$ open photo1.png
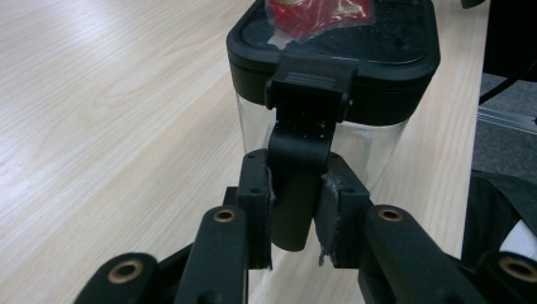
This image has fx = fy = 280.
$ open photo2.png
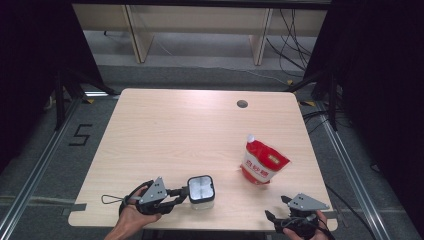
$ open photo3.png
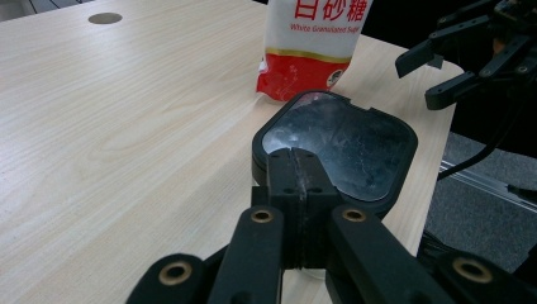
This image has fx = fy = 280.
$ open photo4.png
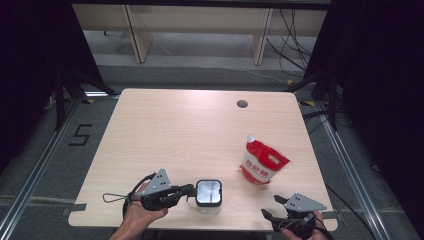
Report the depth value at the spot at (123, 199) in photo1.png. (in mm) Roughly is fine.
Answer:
158
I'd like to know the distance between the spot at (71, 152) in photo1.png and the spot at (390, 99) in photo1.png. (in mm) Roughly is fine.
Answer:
194
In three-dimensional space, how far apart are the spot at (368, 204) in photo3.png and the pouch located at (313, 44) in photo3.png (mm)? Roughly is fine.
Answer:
195
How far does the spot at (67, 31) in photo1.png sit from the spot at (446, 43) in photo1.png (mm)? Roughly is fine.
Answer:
381
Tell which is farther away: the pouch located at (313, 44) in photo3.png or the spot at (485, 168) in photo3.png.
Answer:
spot at (485, 168) in photo3.png
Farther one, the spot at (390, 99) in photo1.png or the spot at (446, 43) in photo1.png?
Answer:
spot at (446, 43) in photo1.png
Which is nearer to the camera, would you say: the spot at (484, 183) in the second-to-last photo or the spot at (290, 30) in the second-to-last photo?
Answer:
spot at (290, 30) in the second-to-last photo
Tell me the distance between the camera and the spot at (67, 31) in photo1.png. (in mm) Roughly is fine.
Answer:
285
